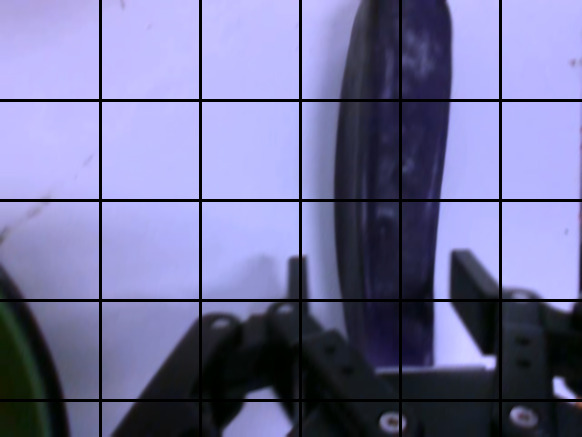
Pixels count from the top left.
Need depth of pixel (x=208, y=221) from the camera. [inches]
8.9 in

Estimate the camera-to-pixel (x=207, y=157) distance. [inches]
9.0 in

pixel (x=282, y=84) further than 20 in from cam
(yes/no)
no

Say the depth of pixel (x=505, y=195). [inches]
9.8 in

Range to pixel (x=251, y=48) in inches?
9.3 in

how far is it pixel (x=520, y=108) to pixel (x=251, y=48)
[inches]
5.0 in

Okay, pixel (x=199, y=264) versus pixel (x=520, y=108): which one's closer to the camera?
pixel (x=199, y=264)

